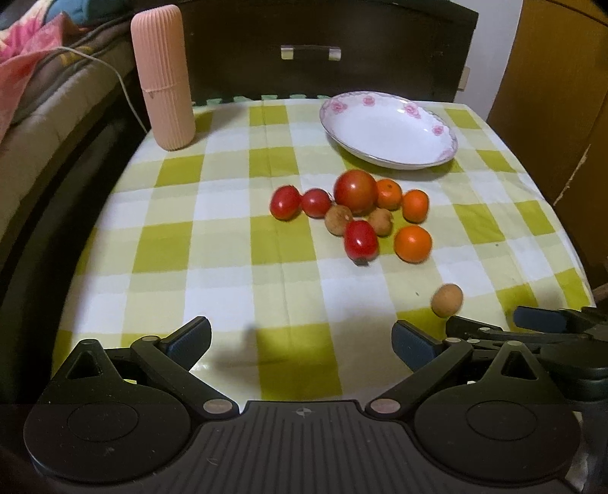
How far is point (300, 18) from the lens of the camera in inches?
12.17

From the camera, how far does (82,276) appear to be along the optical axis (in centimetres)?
21.2

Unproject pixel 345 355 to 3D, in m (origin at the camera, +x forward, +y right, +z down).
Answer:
(0.197, 0.031, 0.072)

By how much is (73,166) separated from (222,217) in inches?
7.91

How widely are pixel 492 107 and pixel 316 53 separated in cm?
85.0

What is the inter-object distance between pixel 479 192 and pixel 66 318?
1.565 feet

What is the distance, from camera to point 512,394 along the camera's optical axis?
0.053 metres

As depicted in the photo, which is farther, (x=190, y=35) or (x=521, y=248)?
(x=190, y=35)

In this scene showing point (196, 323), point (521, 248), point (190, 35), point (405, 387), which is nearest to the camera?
point (405, 387)

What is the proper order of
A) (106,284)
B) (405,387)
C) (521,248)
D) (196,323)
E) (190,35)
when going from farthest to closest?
1. (190,35)
2. (521,248)
3. (106,284)
4. (196,323)
5. (405,387)

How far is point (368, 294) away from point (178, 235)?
18.0 centimetres

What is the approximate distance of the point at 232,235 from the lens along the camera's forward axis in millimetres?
254

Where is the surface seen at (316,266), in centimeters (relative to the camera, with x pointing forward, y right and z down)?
(24.1, 1.1, 0.8)

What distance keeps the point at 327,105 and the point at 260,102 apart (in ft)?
0.402

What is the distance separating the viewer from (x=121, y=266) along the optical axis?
0.737 ft

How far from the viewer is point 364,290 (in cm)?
23.0

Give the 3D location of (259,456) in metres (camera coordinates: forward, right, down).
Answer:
(0.044, -0.008, 0.038)

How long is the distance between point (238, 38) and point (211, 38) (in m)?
0.043

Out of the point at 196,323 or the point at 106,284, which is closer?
the point at 196,323

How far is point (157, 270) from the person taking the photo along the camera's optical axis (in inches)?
8.91

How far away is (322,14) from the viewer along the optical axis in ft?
0.998

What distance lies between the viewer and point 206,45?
1.078ft

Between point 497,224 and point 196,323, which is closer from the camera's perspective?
point 196,323
